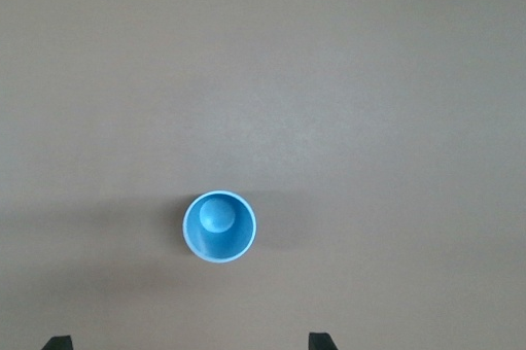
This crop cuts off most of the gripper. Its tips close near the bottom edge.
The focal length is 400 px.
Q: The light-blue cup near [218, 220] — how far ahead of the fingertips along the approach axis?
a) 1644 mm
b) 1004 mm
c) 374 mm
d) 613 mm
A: c)
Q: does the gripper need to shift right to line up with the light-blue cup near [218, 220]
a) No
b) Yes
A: b)
